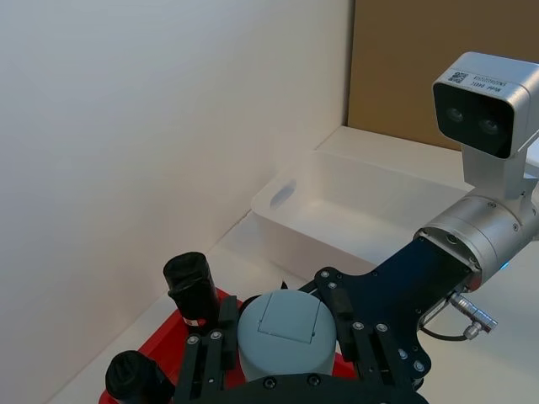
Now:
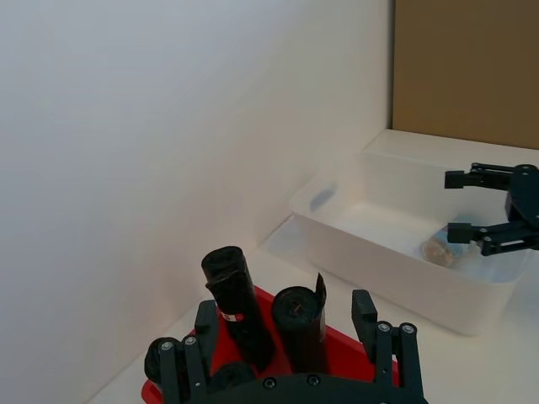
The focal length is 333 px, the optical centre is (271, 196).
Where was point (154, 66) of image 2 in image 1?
[111, 61]
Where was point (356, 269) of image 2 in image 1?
[313, 269]
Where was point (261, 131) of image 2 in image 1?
[222, 129]
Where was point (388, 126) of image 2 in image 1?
[344, 123]
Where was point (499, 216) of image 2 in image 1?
[442, 218]
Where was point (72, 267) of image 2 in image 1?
[18, 276]
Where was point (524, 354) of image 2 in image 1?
[456, 343]
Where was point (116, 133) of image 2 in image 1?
[68, 133]
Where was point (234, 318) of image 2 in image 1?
[196, 323]
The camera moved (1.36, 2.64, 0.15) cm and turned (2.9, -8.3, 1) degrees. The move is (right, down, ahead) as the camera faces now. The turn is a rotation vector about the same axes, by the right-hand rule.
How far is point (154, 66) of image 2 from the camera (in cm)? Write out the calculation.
Same point in image 1: (111, 61)
Lens distortion: small
Without the rotation = (111, 61) rotated by (-2.9, 8.3, -1) degrees = (167, 89)
Disparity in y = 89 - 66 = 23 px
Pixels from centre = 89 - 196 = -107 px
Depth = (focal length * move down - pixels from centre * move ahead) / disparity = (333 * 2.64 - (-107) * 0.15) / 23 = (879.12 - (-16.05)) / 23 = 895.17 / 23 = 38.9 cm
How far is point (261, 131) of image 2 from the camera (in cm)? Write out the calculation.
Same point in image 1: (222, 129)
Lens distortion: small
Without the rotation = (222, 129) rotated by (-2.9, 8.3, -1) degrees = (270, 147)
Disparity in y = 147 - 131 = 16 px
Pixels from centre = 147 - 196 = -49 px
Depth = (focal length * move down - pixels from centre * move ahead) / disparity = (333 * 2.64 - (-49) * 0.15) / 16 = (879.12 - (-7.35)) / 16 = 886.47 / 16 = 55.4 cm
